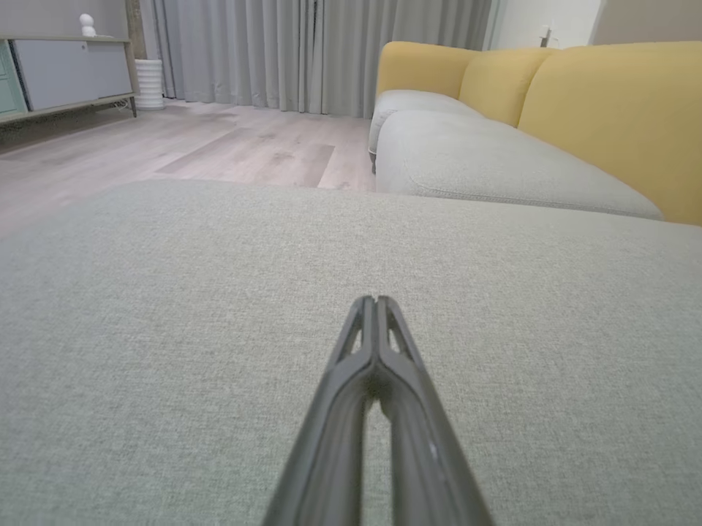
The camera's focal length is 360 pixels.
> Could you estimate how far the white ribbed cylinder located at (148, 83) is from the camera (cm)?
Looks like 287.1 cm.
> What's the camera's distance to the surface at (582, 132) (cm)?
Around 106.7 cm.
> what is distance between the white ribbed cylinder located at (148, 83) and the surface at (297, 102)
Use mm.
1292 mm or so.
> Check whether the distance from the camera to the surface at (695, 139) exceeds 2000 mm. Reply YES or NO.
NO
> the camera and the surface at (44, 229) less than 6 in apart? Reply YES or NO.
NO
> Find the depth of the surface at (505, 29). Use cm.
Somewhere near 269.9 cm.
